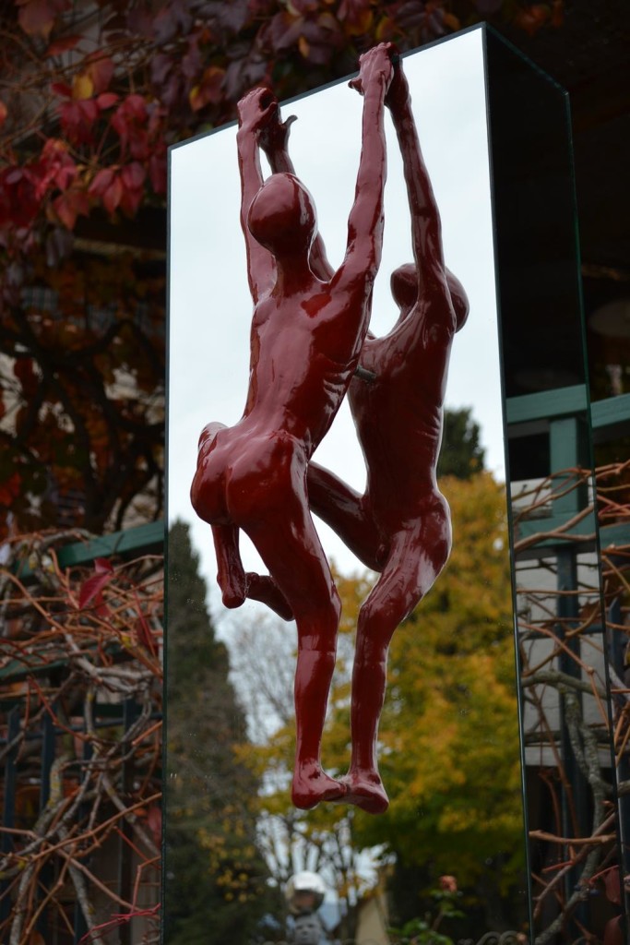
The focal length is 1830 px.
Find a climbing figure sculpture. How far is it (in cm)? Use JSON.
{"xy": [292, 400], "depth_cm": 232.6}
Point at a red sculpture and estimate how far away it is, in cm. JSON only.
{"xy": [311, 402], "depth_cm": 232.9}
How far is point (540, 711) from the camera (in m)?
2.543
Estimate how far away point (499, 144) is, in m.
2.563
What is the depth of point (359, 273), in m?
2.346
